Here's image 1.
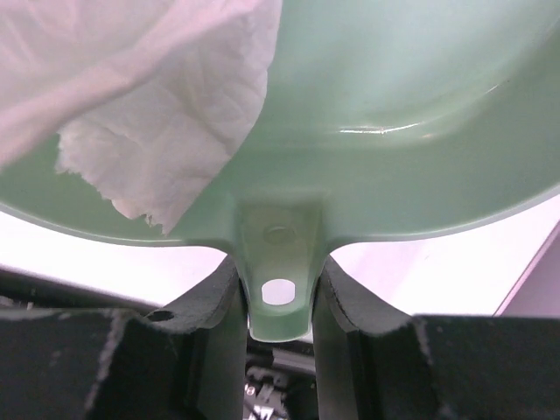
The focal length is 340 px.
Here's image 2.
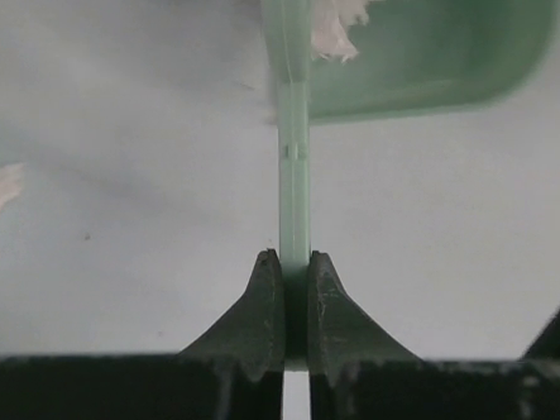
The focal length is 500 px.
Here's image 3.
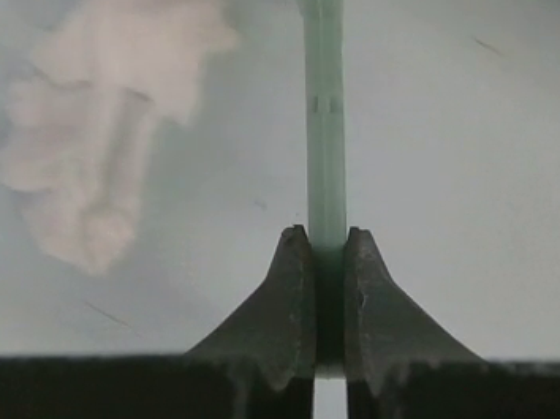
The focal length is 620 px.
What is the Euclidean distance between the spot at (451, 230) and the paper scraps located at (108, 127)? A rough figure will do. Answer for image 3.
6 inches
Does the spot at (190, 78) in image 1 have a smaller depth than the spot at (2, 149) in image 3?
Yes
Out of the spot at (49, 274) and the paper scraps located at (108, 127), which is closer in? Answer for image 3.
The paper scraps located at (108, 127)
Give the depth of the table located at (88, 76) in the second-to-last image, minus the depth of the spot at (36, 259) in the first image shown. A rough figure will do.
-5 inches
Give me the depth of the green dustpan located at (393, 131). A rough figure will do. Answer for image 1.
4 inches
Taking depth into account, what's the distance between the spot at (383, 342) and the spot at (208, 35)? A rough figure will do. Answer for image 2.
8 inches
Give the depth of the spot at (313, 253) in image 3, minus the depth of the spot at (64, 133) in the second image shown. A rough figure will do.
-5 inches
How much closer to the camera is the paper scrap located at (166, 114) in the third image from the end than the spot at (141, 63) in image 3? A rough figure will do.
6 inches
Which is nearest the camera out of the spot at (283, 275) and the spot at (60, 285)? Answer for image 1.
The spot at (283, 275)
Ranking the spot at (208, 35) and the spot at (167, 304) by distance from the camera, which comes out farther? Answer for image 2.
The spot at (167, 304)
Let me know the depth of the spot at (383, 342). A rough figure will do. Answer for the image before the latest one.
3 inches
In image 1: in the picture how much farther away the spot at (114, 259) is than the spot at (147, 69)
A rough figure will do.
12 inches
